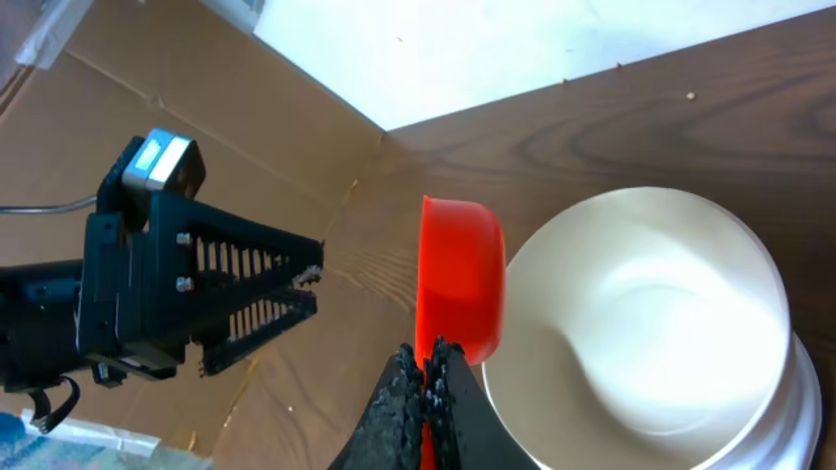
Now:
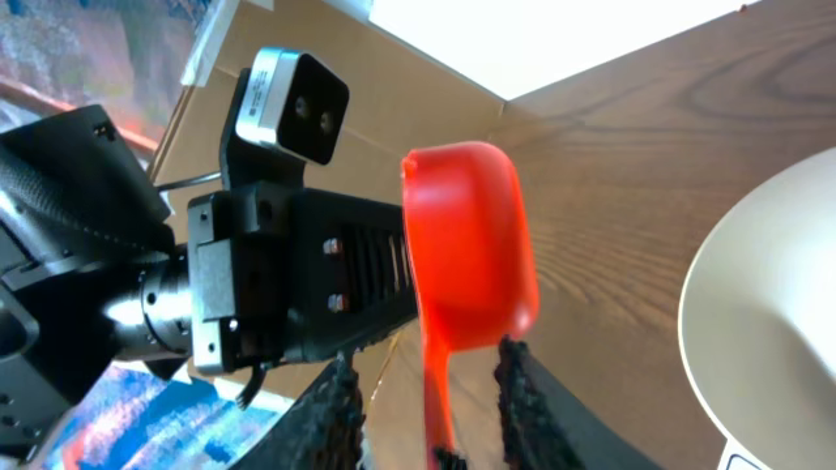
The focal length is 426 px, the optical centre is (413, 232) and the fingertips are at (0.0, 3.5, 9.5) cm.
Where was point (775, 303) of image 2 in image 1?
[557, 321]
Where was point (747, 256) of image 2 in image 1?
[538, 278]
